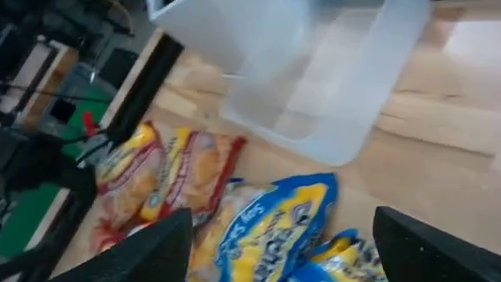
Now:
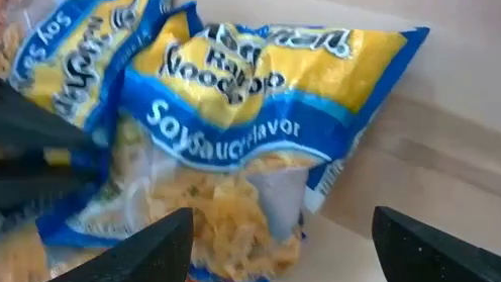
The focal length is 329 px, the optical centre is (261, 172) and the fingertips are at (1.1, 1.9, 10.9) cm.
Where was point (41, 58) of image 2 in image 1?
[242, 232]
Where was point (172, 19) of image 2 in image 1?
[340, 240]
